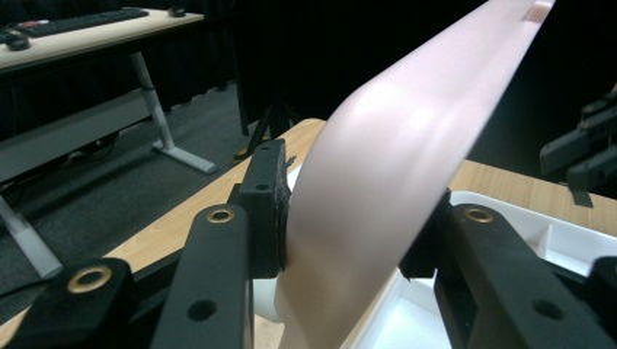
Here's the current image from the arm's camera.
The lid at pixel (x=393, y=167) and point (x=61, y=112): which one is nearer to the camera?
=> the lid at pixel (x=393, y=167)
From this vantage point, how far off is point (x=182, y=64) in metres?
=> about 2.18 m
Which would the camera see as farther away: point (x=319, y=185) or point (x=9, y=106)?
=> point (x=9, y=106)
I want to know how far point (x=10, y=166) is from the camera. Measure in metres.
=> about 1.26 m
